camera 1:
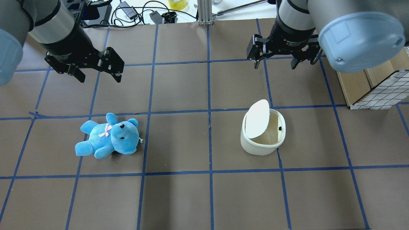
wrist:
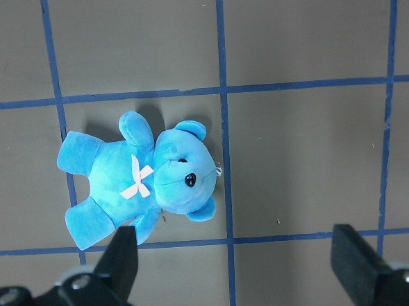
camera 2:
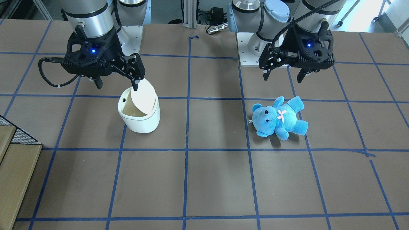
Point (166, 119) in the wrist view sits 46.7 cm from the camera.
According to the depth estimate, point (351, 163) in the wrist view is 47.5 cm from the camera.
